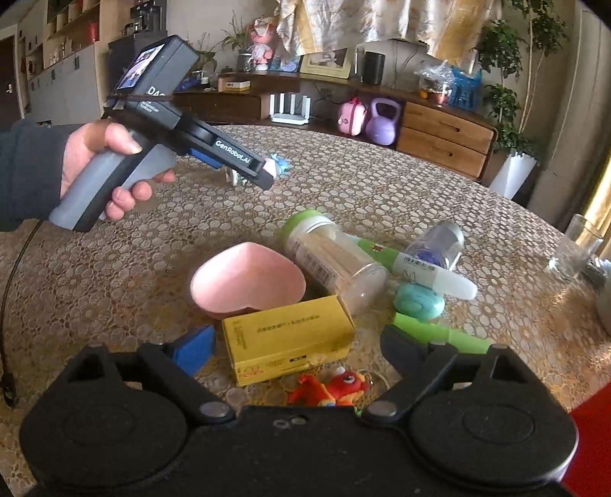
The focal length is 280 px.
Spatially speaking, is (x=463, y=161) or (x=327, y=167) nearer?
(x=327, y=167)

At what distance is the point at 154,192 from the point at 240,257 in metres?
0.189

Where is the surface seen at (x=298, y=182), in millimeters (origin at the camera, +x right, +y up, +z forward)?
(-3, 99, 348)

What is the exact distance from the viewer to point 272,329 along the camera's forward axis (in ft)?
0.506

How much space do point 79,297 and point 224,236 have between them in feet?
0.484

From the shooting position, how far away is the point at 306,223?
0.210 m

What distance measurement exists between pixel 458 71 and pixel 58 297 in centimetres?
180.7

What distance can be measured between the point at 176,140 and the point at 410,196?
0.288m

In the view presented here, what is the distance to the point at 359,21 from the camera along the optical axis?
115.2cm

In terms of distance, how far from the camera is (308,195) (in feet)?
1.074

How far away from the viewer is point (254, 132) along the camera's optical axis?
48.7 centimetres

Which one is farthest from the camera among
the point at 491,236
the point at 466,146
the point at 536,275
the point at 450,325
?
the point at 466,146

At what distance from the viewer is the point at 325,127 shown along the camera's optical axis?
5.038ft

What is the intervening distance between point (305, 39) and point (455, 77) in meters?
0.904

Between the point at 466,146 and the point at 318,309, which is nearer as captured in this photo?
the point at 318,309

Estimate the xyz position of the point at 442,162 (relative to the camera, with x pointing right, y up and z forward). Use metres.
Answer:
(0.749, 0.525, 1.312)

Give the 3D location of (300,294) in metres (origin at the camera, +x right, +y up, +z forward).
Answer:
(-0.001, -0.022, 0.189)

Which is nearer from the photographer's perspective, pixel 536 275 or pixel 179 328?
pixel 179 328

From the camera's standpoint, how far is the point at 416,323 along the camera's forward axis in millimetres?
183

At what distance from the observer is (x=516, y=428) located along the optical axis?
0.132ft

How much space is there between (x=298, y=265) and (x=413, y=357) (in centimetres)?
13.0

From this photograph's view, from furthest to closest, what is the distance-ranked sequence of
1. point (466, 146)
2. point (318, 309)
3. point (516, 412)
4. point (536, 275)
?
1. point (466, 146)
2. point (536, 275)
3. point (318, 309)
4. point (516, 412)

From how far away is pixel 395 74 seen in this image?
1380mm
